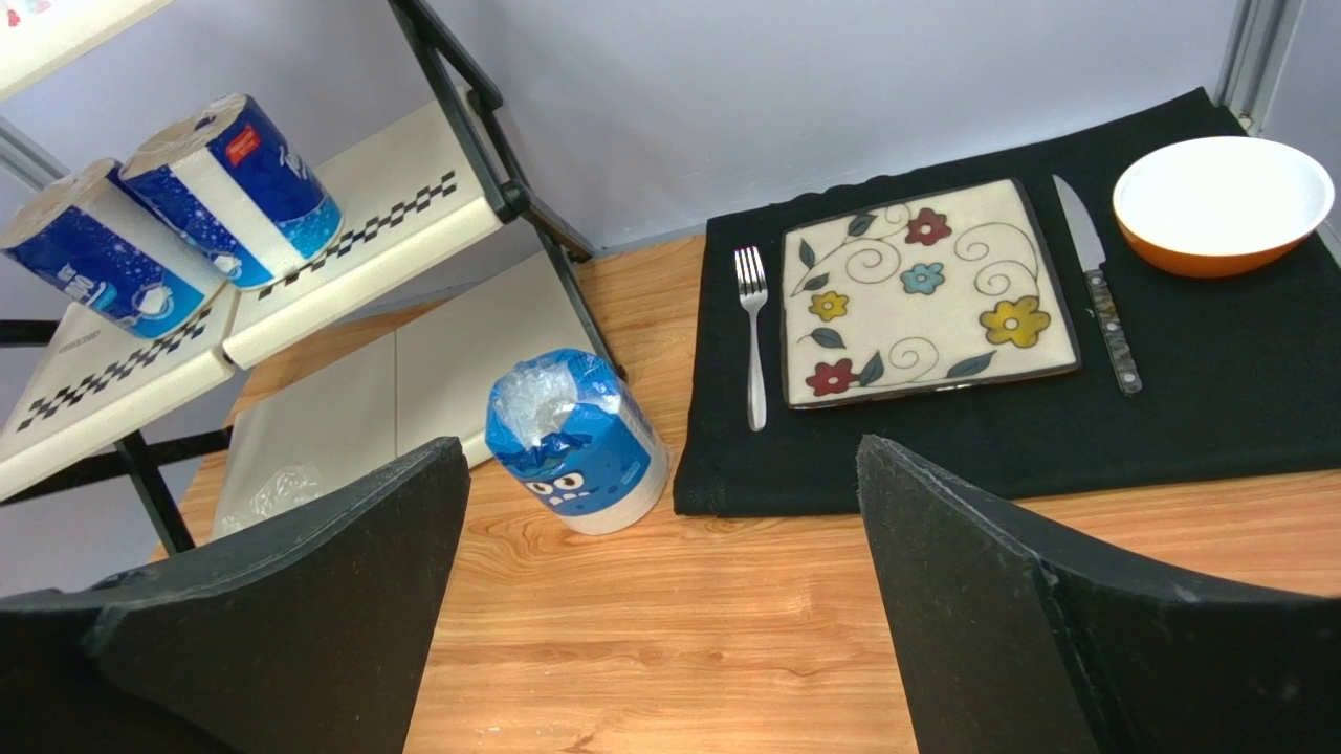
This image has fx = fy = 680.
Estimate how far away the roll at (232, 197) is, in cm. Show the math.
Physical span ~ 10.0 cm
Endpoints: (186, 237), (291, 148)
Span in pixels = sqrt((291 - 186)**2 + (237 - 148)**2) = 138 px
Depth = focal length * physical span / span in pixels = 680 * 10.0 / 138 = 49.3 cm
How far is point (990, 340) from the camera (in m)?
0.507
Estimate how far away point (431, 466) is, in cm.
12.9
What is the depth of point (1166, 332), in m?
0.463
